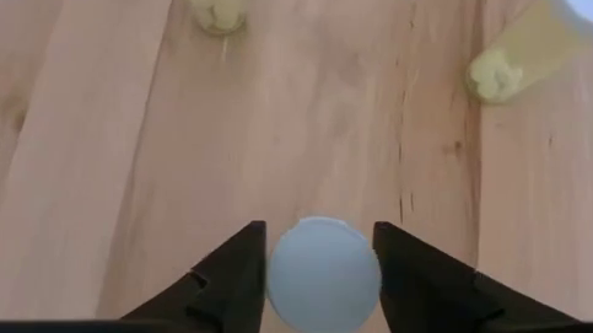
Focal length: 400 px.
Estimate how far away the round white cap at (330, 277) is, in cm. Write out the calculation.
Real size ≈ 2.5 cm
Edges: (267, 277), (381, 277)
Size in pixels = 381 − 267 = 114 px
Depth = focal length × real size / size in pixels = 400 × 2.5 / 114 = 8.8 cm
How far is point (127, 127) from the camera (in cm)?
16.7
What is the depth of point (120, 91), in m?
0.171
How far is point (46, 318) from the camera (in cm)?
14.8
